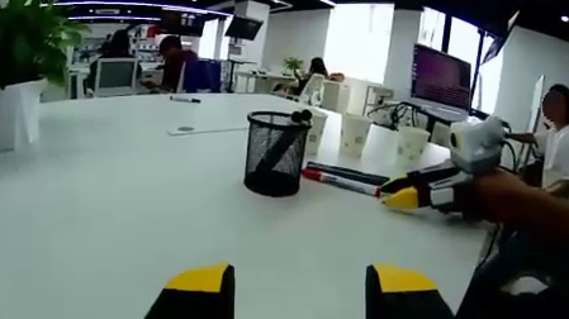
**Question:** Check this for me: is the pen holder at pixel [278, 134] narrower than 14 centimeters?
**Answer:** Yes

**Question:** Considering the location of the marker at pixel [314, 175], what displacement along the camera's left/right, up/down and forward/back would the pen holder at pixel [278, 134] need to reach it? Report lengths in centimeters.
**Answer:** right by 5.2, down by 5.8, forward by 9.3

